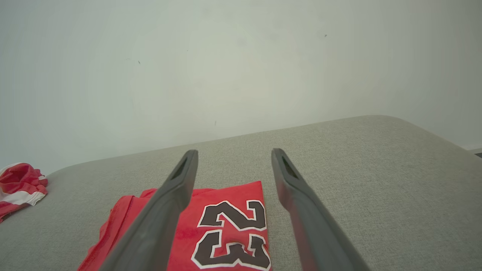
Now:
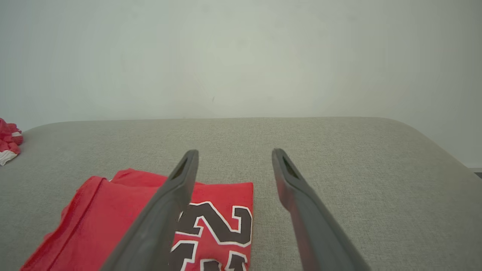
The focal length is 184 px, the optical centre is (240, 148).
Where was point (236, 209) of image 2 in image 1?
[250, 203]
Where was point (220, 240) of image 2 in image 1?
[240, 227]
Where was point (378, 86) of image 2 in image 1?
[361, 88]
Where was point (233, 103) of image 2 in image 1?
[233, 124]
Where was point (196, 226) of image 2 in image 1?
[217, 220]
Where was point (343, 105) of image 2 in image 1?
[333, 110]
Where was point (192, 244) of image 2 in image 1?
[217, 233]
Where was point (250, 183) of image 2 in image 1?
[259, 182]
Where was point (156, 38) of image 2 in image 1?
[160, 79]
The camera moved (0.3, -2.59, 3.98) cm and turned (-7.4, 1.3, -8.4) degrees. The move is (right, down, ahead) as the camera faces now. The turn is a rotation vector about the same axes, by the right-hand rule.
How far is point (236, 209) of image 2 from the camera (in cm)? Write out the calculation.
In image 1: (250, 203)
Lens distortion: small
Without the rotation = (250, 203) rotated by (7.4, -1.3, 8.4) degrees = (239, 179)
Shift in y = 179 − 209 = -30 px
Pixels from centre = 179 − 148 = 31 px
Depth = (focal length × move down − pixels from centre × move ahead) ÷ shift = (184 × (-2.59) − 31 × 3.98) ÷ (-30) = (-476.56 − 123.38) ÷ (-30) = -599.94 ÷ (-30) = 20.0 cm
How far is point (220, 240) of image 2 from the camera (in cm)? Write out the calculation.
In image 1: (240, 227)
Lens distortion: small
Without the rotation = (240, 227) rotated by (7.4, -1.3, 8.4) degrees = (227, 199)
Shift in y = 199 − 240 = -41 px
Pixels from centre = 199 − 148 = 51 px
Depth = (focal length × move down − pixels from centre × move ahead) ÷ shift = (184 × (-2.59) − 51 × 3.98) ÷ (-41) = (-476.56 − 202.98) ÷ (-41) = -679.54 ÷ (-41) = 16.6 cm
